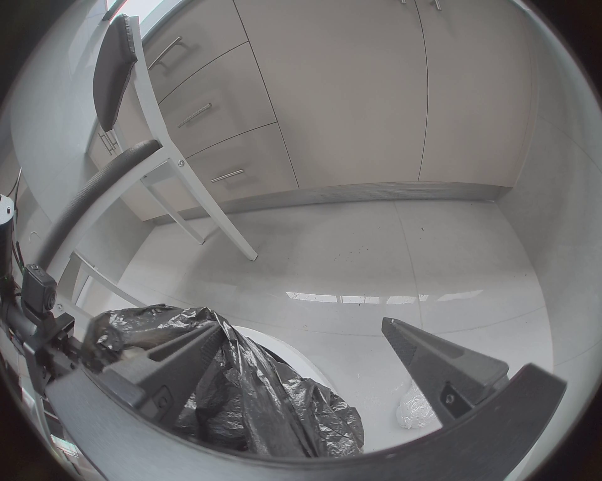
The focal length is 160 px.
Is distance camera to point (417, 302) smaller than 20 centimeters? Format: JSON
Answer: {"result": false}
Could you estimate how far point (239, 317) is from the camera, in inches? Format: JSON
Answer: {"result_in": 16.0}
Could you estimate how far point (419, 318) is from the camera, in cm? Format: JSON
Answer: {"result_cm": 29.2}
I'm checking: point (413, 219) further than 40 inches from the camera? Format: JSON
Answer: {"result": false}
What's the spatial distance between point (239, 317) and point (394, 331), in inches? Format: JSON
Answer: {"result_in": 16.9}
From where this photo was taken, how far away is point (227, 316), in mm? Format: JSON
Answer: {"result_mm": 415}
